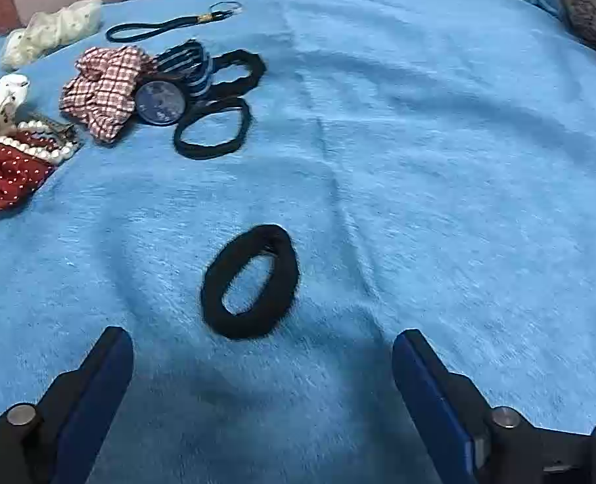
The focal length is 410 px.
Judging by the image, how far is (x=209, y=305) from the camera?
161mm

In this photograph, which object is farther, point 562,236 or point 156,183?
point 156,183

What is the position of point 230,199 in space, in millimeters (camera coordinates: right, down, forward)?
(-35, -22, 206)

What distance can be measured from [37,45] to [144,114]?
0.758 feet

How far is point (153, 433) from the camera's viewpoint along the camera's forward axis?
0.131 m

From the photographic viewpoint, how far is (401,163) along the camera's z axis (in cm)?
21.3

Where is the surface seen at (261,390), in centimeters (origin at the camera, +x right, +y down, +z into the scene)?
(-1.2, 5.4, 14.1)

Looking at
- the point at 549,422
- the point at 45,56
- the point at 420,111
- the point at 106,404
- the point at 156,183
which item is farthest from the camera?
the point at 45,56

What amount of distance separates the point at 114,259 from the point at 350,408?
130 millimetres

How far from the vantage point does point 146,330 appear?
158mm

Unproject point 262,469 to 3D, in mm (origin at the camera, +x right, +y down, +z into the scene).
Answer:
(-11, 78, 123)

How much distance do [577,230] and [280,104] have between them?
7.82 inches

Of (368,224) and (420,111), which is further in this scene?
(420,111)

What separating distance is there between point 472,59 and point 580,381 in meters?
0.256

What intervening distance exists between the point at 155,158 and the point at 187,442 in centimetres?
17.1

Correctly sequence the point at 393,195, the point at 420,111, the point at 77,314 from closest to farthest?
the point at 77,314, the point at 393,195, the point at 420,111

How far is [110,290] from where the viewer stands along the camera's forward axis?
17.2cm

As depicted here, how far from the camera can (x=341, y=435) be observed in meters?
0.129

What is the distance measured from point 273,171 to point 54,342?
0.465 feet

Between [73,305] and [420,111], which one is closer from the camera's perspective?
[73,305]

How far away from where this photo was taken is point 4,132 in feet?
0.762

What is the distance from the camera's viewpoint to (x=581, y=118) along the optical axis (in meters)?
0.238

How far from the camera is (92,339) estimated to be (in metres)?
0.156
